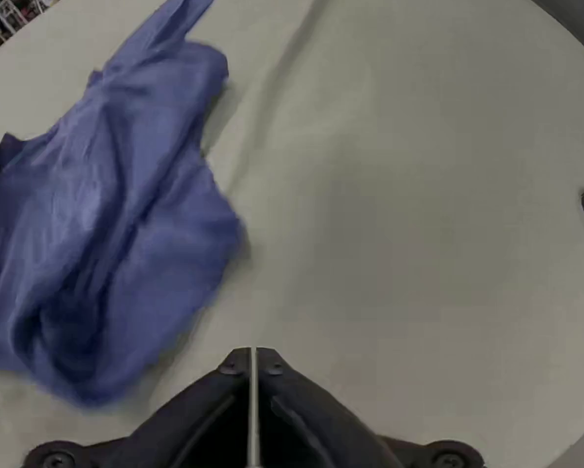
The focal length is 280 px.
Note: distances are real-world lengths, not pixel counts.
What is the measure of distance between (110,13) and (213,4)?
280 millimetres

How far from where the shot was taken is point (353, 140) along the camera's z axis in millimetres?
195

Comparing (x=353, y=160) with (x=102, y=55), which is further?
(x=102, y=55)

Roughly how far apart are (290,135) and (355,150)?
0.167ft

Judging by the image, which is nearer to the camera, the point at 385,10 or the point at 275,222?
the point at 275,222

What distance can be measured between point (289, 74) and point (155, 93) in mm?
123

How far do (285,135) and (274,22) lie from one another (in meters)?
0.173

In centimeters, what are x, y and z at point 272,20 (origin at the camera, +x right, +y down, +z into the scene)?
(-1.4, -24.5, 26.1)

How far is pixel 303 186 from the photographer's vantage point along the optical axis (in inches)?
7.37

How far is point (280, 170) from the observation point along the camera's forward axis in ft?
0.635

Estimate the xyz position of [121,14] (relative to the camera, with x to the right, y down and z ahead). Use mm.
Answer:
(-299, -412, 344)

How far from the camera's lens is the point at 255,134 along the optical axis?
8.03 inches

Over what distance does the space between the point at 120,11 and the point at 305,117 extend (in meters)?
0.494

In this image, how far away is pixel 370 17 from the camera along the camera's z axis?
0.254m

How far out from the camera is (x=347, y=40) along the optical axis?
9.39 inches

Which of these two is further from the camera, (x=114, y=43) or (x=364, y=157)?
(x=114, y=43)

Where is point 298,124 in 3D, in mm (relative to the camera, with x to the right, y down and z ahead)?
(7, -85, 207)

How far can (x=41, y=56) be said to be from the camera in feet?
1.167

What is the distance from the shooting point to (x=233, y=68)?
22.8 centimetres

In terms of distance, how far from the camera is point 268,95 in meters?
0.216

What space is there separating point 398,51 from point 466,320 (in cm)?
24.4
